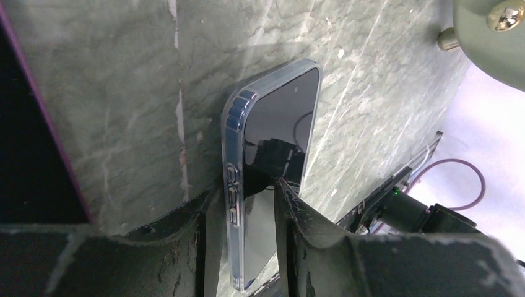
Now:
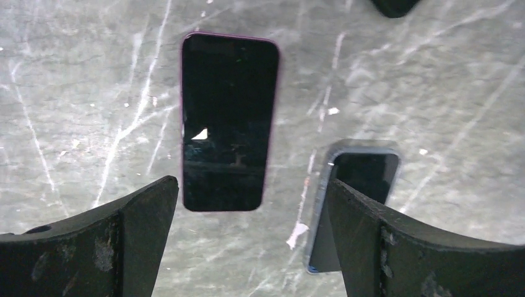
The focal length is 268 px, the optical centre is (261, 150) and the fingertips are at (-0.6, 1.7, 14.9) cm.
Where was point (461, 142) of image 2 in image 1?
[376, 31]
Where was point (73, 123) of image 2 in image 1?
out of view
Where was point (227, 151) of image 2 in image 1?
out of view
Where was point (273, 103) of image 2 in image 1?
out of view
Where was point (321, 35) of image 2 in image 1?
out of view
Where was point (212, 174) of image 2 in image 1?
out of view
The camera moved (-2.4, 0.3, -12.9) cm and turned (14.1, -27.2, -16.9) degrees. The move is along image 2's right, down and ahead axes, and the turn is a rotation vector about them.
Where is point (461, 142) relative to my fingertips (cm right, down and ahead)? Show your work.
Match in image 1: (376, 31)
Lens distortion: small
Without the rotation = (376, 31) rotated by (-14.1, 27.2, 16.9) degrees = (601, 143)
Shift in x = 601 - 461 = 140 px
Pixels from centre = 601 - 261 = 340 px
Depth = (focal length * move right - pixels from centre * move ahead) / shift = (268 * (-2.4) - 340 * (-12.9)) / 140 = (-643.2 - (-4386)) / 140 = 3742.8 / 140 = 26.7 cm
Right of the camera ≈ 20.1 cm
Down from the camera ≈ -0.8 cm
Offset = (right, down, depth) - fingertips = (20.1, -0.8, 26.7) - (-0.6, 1.7, 14.9) = (20.7, -2.5, 11.8) cm
If I closed now, would that point be between the fingertips? no
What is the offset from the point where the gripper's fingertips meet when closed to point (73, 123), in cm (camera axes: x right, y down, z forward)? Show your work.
Match in image 1: out of view, so can't triangulate
Estimated depth ≈ 19.4 cm
Right of the camera ≈ -13.8 cm
Down from the camera ≈ -2.0 cm
Offset = (right, down, depth) - fingertips = (-13.8, -2.0, 19.4) - (-0.6, 1.7, 14.9) = (-13.2, -3.7, 4.5) cm
If I closed now, would that point be between the fingertips? no
